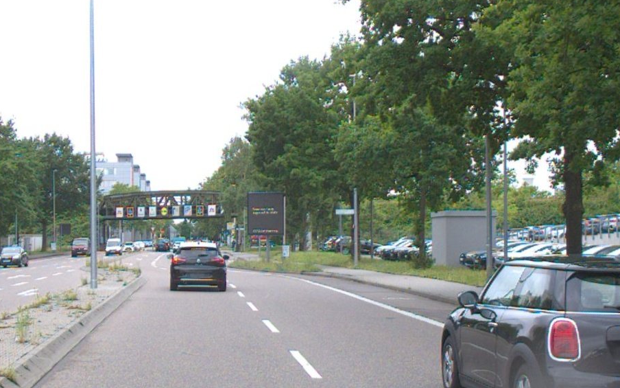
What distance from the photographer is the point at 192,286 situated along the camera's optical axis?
32.8m

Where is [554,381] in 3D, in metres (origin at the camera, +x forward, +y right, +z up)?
(8.25, 1.80, -1.32)

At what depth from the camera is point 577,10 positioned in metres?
19.2

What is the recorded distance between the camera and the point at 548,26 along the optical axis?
61.6ft

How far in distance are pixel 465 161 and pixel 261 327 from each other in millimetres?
30040

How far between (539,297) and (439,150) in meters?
38.6

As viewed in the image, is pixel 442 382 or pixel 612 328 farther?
pixel 442 382

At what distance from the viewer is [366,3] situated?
28.6 m

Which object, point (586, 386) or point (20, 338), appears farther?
point (20, 338)

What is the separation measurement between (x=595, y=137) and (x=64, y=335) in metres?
13.3

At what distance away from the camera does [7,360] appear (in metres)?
12.1

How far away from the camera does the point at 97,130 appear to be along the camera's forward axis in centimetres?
3039

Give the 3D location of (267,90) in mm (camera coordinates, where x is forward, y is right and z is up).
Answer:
(68255, -2630, 6010)

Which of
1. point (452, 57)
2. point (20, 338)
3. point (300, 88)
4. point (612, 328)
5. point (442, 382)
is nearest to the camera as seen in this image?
point (612, 328)

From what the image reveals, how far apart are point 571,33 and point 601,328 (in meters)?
11.8

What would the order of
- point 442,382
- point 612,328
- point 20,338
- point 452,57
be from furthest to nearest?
point 452,57, point 20,338, point 442,382, point 612,328

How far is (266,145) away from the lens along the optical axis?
67.9 m

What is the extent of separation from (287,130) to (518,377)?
195 feet

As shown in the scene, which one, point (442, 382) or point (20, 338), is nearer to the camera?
point (442, 382)

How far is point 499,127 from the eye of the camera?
1307 inches

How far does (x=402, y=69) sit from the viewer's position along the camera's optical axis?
92.8 feet

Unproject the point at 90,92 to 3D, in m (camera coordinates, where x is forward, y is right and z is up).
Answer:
(30.16, -6.01, 2.65)

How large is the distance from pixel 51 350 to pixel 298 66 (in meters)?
58.6
